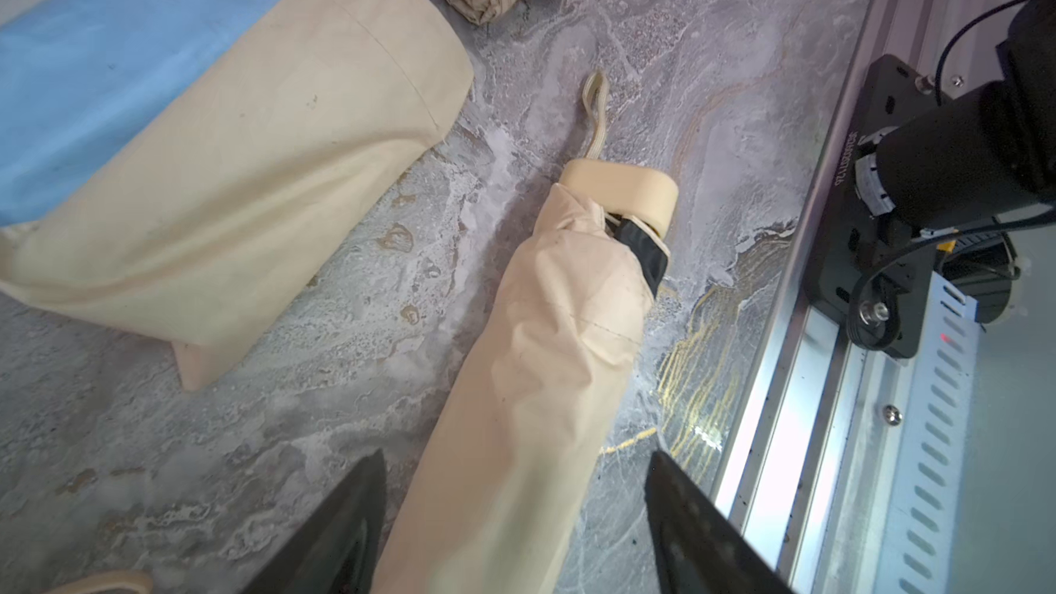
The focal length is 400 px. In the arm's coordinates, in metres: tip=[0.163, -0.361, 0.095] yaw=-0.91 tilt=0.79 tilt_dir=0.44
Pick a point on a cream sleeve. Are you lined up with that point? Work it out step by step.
Cream sleeve: pixel (524, 390)
Where the gripper would land if lowered vertically: (491, 447)
Offset right in the image ≈ 0.011 m
Offset up in the image ≈ 0.016 m
Image right, in the arm's axes = (cos(yaw), sin(yaw)) = (cos(-0.91), sin(-0.91)) = (0.614, -0.790)
Image up, in the arm's axes = (-sin(yaw), cos(yaw)) = (0.790, 0.614)
Move = offset right × image right + offset up × image up = 0.011 × (0.614, -0.790) + 0.016 × (0.790, 0.614) = (0.019, 0.001) m
Goal = tip + move = (0.163, -0.361) + (0.019, 0.001) = (0.182, -0.360) m
Length of the move = √(0.019² + 0.001²) = 0.019 m
Lined up (within 0.02 m)? 0.019 < 0.02, so yes
